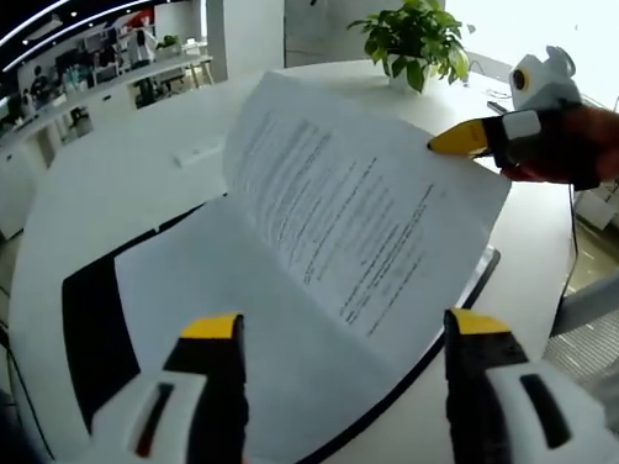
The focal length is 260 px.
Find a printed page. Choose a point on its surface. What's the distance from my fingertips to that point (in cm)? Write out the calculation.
Where the fingertips would meet: pixel (350, 318), depth: about 11.6 cm
Printed page: pixel (379, 223), depth: about 21.1 cm
Ahead = object depth - fingertip depth = 21.1 - 11.6 = 9.5 cm
Right of the fingertips: about 2.6 cm
Down from the fingertips: about -3.6 cm
Total distance = sqrt(ahead^2 + right^2 + down^2) = sqrt(9.5^2 + 2.6^2 + (-3.6)^2) = 10.5 cm
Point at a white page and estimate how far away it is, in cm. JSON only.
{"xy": [312, 380], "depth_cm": 16.0}
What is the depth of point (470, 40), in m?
1.842
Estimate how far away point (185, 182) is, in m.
0.361
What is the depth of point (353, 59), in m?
2.741
